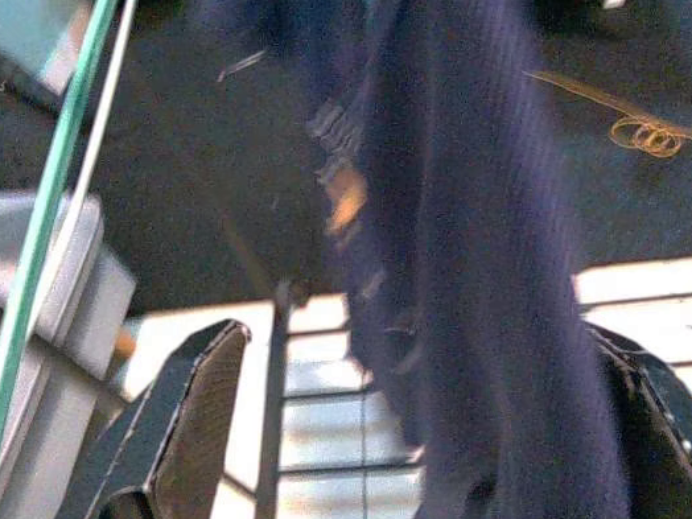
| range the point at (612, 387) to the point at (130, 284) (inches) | 35 |
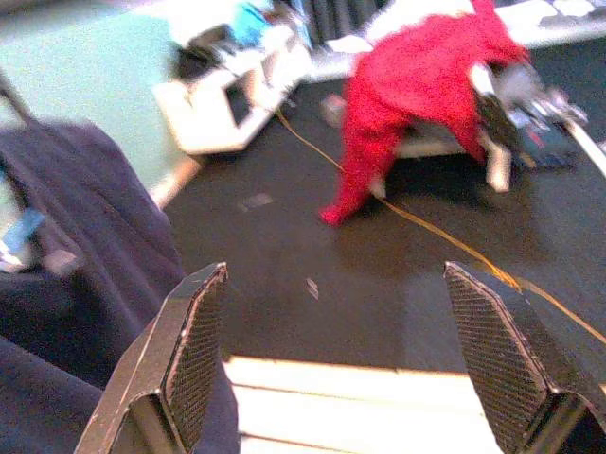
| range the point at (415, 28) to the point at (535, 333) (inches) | 55 |
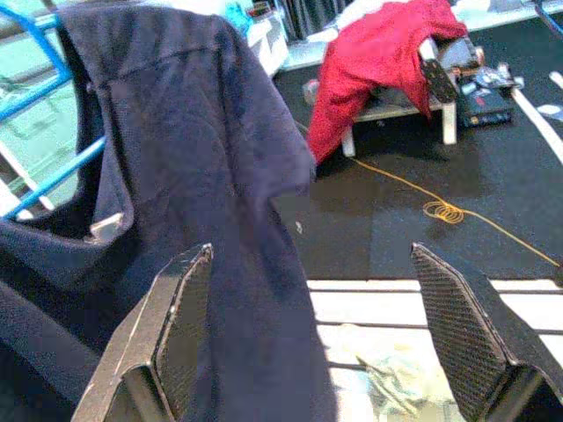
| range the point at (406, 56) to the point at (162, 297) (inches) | 54 |
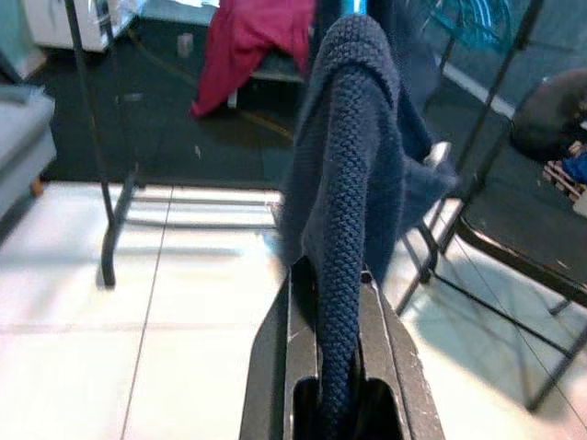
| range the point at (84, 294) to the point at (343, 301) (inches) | 42 |
